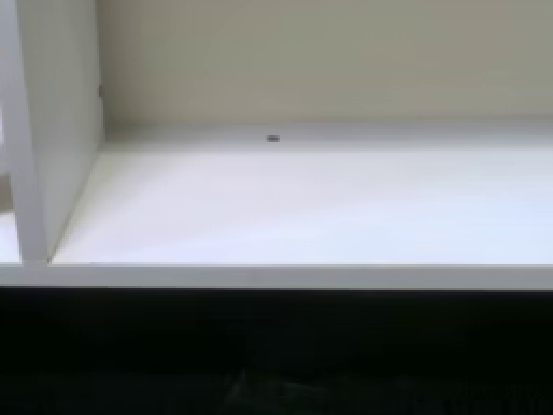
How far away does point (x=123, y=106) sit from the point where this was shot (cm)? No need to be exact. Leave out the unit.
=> 46
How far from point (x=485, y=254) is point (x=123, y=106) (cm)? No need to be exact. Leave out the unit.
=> 24
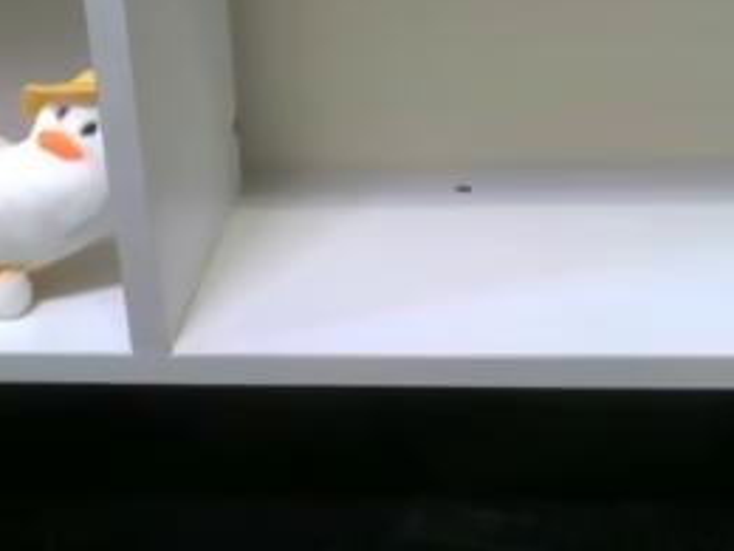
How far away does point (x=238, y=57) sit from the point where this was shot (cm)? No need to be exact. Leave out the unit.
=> 44
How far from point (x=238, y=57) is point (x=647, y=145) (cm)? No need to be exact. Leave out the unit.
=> 20
